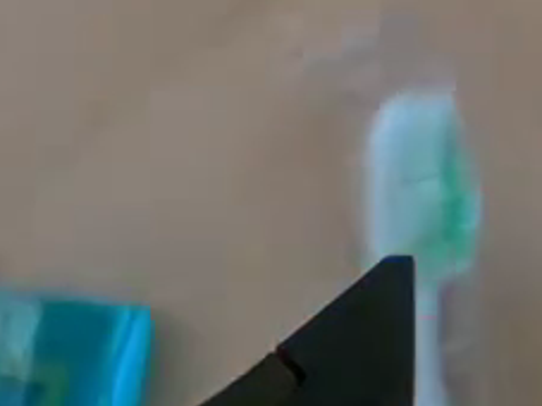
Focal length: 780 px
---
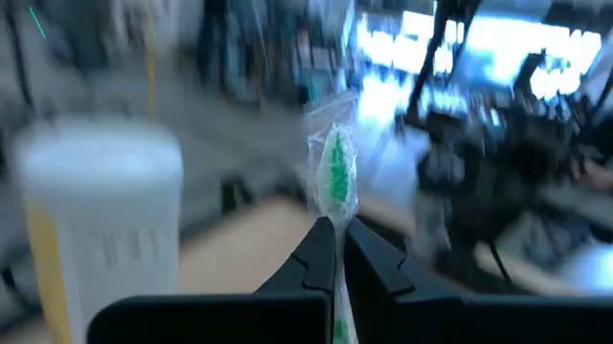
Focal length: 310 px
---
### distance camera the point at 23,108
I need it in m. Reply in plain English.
Estimated at 2.575m.

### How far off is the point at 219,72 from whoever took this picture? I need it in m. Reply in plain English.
That's 4.535m.

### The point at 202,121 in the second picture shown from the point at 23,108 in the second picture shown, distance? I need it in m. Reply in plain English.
roughly 1.547m

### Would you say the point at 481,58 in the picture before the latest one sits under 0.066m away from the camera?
no

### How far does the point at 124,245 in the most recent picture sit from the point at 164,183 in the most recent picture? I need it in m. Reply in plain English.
Roughly 0.052m.

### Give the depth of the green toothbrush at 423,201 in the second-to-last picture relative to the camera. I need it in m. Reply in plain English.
It's roughly 0.124m from the lens.

